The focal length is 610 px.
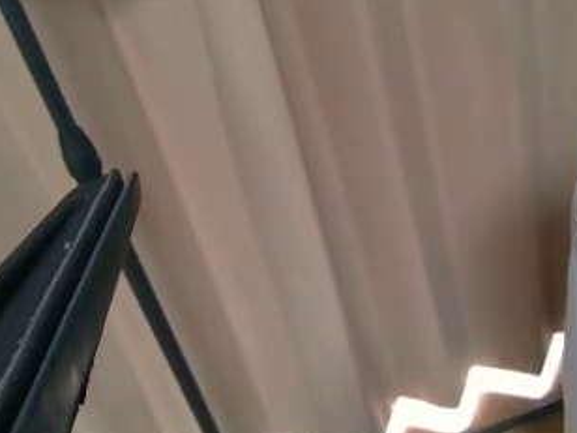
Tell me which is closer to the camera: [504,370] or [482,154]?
[482,154]

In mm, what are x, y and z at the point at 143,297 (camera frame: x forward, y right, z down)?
(727, -170, 94)

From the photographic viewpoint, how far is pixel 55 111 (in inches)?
23.63

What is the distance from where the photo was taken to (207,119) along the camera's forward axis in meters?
0.856

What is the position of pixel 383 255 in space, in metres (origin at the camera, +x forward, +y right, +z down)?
(1.017, 0.158, 0.064)

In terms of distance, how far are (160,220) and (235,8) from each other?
1.148 feet

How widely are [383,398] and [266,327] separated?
0.296 meters

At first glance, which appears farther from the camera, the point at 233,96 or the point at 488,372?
the point at 488,372

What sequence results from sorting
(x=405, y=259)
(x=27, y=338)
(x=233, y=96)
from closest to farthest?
(x=27, y=338), (x=233, y=96), (x=405, y=259)

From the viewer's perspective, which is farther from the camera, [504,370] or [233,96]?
[504,370]

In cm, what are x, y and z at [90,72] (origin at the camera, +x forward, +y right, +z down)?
(78.6, -25.0, -18.4)

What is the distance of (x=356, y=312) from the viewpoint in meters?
1.038

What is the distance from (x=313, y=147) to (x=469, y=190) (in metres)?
0.281

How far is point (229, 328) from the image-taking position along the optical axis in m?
1.080

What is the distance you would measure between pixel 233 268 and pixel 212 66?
350 millimetres

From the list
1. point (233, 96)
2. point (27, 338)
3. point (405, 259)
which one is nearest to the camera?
point (27, 338)

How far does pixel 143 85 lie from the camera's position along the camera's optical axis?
837mm

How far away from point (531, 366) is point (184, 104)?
0.884 metres

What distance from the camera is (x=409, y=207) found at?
3.176ft

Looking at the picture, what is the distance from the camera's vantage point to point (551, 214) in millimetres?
1047

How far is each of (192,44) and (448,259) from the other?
22.51 inches

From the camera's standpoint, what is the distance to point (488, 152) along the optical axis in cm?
96.2

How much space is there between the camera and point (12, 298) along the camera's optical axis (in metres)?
0.116
